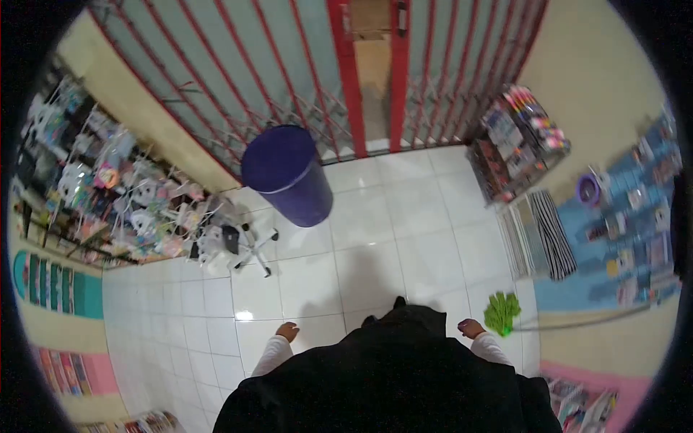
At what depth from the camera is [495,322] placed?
1077 mm

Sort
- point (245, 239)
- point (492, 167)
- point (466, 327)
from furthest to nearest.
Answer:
point (245, 239) → point (492, 167) → point (466, 327)

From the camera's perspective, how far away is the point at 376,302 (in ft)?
4.103

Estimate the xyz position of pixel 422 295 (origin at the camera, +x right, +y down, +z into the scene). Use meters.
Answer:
(0.449, 0.432, 1.242)

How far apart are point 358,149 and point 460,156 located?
766mm

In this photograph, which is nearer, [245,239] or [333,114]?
[333,114]

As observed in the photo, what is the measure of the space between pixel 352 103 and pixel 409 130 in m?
0.481

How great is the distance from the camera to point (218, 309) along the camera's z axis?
1356mm

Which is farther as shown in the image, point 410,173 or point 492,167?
point 410,173

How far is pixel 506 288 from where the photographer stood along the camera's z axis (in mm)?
1145

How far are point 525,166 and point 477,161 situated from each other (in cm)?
54.3

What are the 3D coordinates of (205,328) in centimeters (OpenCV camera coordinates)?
(-110.7, 80.9, 132.0)

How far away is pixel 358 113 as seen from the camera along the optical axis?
116.3 centimetres

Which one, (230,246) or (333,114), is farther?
(333,114)

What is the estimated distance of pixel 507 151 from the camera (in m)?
0.916

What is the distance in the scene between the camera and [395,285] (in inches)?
49.89

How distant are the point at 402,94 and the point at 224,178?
4.408 ft

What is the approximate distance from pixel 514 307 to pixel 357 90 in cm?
164.1

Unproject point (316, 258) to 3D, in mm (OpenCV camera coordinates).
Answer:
(-202, 215, 1386)

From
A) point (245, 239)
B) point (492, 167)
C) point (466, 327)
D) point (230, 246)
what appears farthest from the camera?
point (245, 239)

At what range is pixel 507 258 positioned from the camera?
121.7cm

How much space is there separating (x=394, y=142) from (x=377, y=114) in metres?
0.801

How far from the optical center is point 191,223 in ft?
2.293
